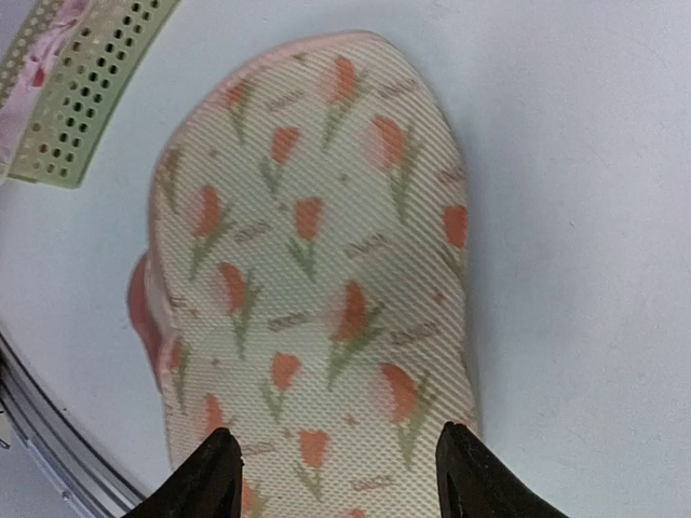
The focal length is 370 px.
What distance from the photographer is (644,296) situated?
0.15m

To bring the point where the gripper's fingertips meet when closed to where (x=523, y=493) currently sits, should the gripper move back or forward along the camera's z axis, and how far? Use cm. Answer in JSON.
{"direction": "back", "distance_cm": 3.6}

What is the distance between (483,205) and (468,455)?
142 mm

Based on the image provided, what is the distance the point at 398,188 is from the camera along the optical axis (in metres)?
0.17

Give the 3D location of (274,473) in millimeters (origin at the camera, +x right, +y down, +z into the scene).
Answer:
(-34, 115, 177)

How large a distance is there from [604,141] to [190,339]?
10.44 inches

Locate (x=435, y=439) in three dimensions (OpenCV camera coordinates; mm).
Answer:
(45, 83, 153)

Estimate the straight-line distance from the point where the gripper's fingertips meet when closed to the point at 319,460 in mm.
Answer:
94

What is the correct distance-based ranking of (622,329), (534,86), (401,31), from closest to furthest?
(622,329) < (534,86) < (401,31)

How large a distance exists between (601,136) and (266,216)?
0.20m

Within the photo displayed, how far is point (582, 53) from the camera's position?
172mm

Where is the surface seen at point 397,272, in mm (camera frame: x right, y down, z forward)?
(27, 6, 167)

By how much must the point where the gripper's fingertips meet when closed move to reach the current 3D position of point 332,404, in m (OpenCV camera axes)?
(-0.004, 0.019, 0.078)

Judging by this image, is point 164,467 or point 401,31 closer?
point 401,31

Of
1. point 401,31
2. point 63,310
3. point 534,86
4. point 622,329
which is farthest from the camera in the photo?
point 63,310

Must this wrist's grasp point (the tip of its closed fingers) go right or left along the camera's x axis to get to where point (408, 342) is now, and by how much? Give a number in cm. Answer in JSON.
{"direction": "right", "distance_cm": 3.1}

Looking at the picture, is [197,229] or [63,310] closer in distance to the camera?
[197,229]

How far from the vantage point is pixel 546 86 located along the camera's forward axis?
0.588ft

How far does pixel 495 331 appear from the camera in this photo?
0.18 m

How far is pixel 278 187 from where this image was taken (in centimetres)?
19.4

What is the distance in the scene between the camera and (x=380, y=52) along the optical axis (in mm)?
178

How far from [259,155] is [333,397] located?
0.13 meters

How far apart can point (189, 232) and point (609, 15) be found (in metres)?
0.31

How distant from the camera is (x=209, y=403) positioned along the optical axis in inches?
7.50

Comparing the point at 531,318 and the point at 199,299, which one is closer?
the point at 531,318

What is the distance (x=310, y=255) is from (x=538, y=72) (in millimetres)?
173

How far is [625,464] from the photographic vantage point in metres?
0.15
